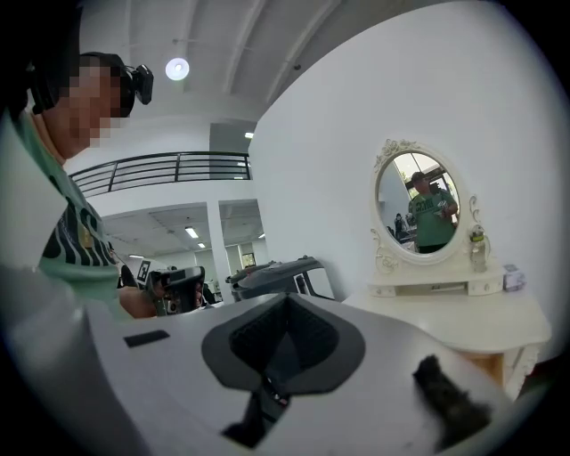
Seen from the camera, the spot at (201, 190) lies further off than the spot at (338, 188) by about 1296 millimetres.
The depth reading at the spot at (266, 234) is 2485 millimetres.
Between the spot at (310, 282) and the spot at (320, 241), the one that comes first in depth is the spot at (310, 282).
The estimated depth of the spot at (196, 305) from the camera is 258 millimetres.
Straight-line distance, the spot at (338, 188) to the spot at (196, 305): 1094 millimetres.
